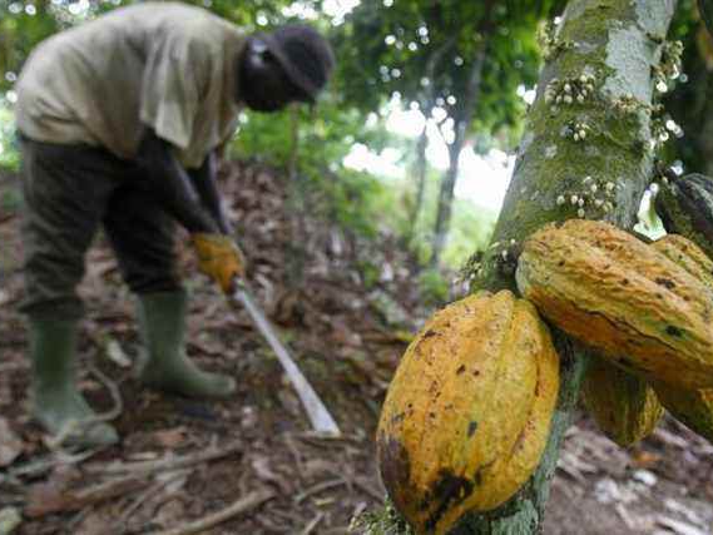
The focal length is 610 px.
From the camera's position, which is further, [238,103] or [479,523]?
[238,103]

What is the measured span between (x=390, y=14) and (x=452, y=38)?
360 millimetres

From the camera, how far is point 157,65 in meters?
2.23

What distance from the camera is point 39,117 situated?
2282 millimetres

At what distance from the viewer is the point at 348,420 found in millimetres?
2397

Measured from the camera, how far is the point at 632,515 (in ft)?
6.75

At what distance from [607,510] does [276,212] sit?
10.0 ft

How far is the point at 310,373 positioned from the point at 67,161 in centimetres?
123

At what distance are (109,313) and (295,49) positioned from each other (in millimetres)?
1800

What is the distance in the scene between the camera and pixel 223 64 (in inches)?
91.1

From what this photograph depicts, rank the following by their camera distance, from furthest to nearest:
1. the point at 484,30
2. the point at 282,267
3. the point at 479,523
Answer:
the point at 282,267 > the point at 484,30 > the point at 479,523

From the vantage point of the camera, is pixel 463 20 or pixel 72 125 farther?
pixel 463 20

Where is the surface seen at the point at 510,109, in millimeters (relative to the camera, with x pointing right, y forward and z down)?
(923, 3603, -944)

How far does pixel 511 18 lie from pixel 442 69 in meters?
0.61

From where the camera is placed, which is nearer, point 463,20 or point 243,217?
point 463,20

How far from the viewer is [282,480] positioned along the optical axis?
2.02 metres

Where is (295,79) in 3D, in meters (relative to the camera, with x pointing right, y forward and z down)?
(-0.22, 2.26, -0.69)

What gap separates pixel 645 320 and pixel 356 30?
3.03 metres

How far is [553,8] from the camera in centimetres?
232

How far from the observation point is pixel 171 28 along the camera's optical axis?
7.37ft

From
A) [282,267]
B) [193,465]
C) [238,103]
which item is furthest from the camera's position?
[282,267]

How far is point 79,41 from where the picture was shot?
7.75 feet

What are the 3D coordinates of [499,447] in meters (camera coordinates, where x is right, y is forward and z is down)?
(0.13, 0.55, 0.16)
